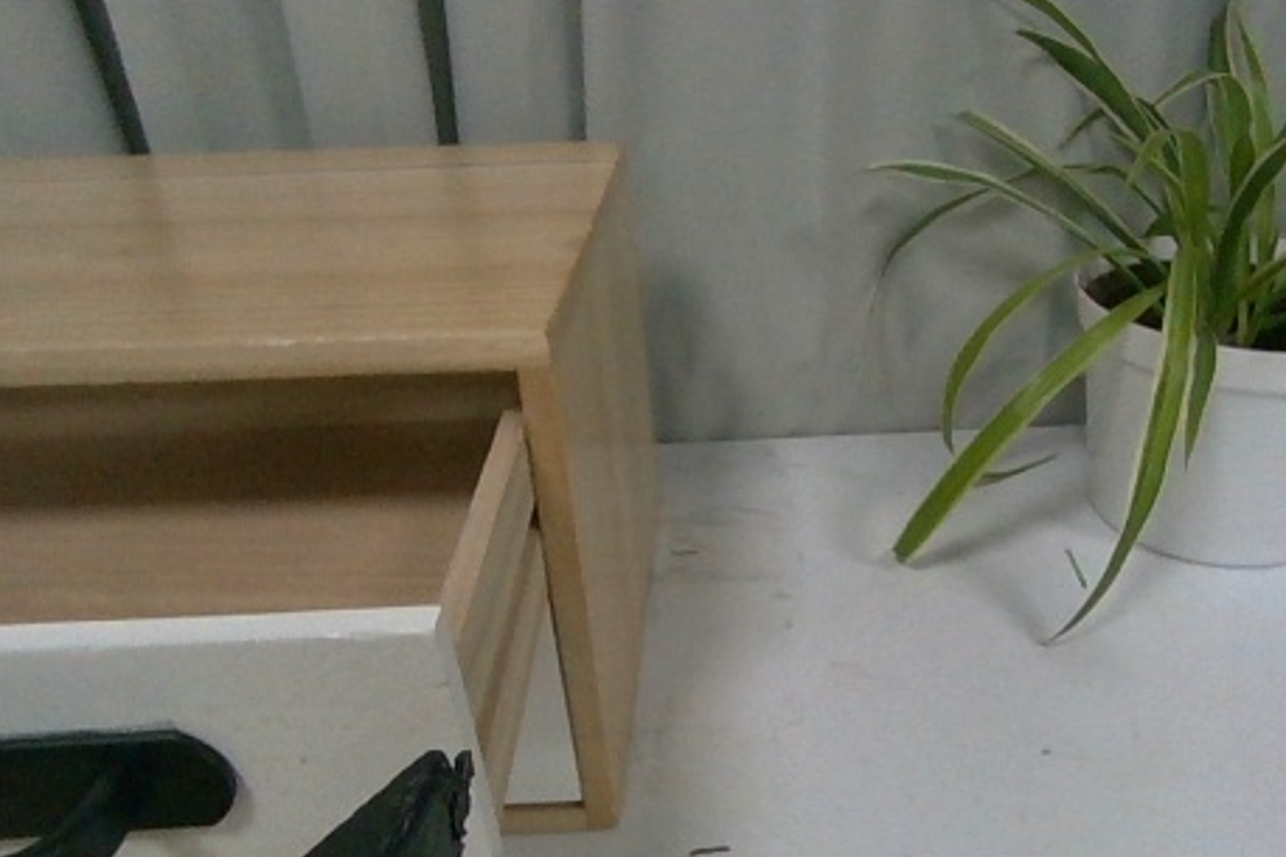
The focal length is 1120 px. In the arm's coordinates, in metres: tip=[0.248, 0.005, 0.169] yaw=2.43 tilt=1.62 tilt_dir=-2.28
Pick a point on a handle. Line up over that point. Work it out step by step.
Handle: at (26, 807)
Where the gripper would land: below the image
Gap right in the image ≈ -0.178 m
Gap up in the image ≈ 0.107 m
Image right, in the arm's axes = (cos(yaw), sin(yaw)) = (cos(2.43), sin(2.43)) = (-0.757, 0.653)
Image up, in the arm's axes = (-sin(yaw), cos(yaw)) = (-0.653, -0.757)
Move = gap right × image right + gap up × image up = -0.178 × (-0.757, 0.653) + 0.107 × (-0.653, -0.757) = (0.065, -0.197) m
New position = tip + move = (0.248, 0.005) + (0.065, -0.197) = (0.313, -0.192) m
Length of the move = √(0.065² + (-0.197)²) = 0.207 m
Lined up already (within 0.02 m)? 0.207 ≥ 0.02, so no
